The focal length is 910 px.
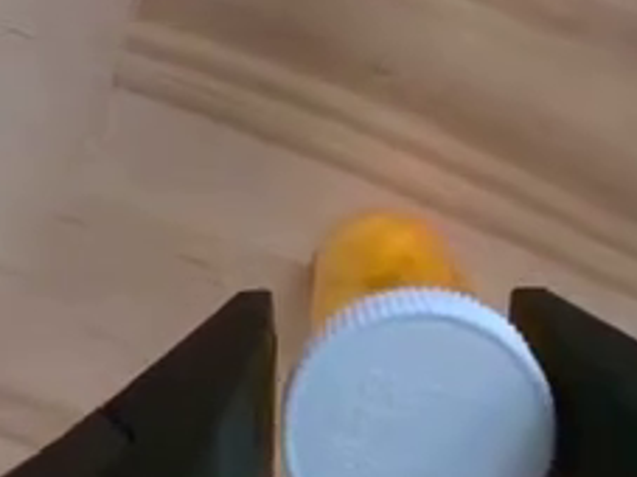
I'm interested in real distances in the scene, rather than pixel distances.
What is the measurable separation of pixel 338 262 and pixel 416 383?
0.178 feet

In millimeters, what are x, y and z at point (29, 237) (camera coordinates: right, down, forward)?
(-46, 0, 146)

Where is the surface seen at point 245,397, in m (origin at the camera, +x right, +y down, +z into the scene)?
(-0.006, 0.013, 0.079)

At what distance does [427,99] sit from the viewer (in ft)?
0.471

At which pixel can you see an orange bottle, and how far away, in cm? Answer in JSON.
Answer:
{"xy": [374, 259], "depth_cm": 13.4}

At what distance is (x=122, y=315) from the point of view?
0.491ft

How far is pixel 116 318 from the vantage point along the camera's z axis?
0.491 ft

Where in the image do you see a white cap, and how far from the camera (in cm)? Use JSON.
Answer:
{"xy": [416, 425], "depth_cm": 8.6}

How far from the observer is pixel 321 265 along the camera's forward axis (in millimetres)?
143

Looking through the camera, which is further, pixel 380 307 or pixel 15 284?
pixel 15 284

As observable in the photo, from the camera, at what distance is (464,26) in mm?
141

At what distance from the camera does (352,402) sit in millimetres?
86

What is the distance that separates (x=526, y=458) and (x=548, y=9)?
0.080m

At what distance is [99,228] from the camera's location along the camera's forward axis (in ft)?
0.480

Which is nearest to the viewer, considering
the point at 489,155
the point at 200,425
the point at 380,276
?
the point at 200,425

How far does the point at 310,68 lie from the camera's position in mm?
142

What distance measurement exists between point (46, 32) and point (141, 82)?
0.017m

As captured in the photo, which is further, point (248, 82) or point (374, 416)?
point (248, 82)
